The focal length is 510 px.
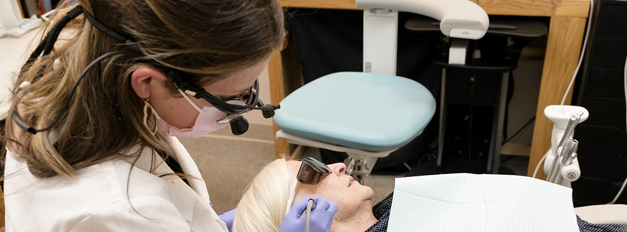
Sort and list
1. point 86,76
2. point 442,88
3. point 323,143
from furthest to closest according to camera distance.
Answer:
point 442,88
point 323,143
point 86,76

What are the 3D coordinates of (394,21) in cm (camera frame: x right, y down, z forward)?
(25, -29, 155)

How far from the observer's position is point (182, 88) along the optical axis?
27.9 inches

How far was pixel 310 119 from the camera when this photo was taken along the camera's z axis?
142 centimetres

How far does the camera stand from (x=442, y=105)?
2.10 metres

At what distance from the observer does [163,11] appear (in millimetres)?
627

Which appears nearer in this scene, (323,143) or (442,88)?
(323,143)

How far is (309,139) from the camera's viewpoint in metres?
1.45

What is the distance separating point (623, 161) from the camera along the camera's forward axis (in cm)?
189

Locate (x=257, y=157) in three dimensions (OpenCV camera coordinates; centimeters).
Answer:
(-29, 22, 265)

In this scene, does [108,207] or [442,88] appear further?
[442,88]

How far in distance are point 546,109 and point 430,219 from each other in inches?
15.9

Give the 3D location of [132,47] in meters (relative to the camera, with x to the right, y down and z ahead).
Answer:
(-0.23, -0.09, 0.65)

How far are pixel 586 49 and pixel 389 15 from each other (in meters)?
0.80

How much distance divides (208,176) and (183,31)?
1913 mm

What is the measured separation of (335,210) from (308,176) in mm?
135

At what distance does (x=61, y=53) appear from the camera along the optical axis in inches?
29.3

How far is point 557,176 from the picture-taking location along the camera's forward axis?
127 cm

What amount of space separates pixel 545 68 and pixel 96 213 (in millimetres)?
1672

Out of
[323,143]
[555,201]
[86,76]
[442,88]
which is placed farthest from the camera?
[442,88]

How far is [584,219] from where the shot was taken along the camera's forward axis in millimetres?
1361

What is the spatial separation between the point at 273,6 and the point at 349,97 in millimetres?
852

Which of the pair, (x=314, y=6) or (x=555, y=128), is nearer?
(x=555, y=128)
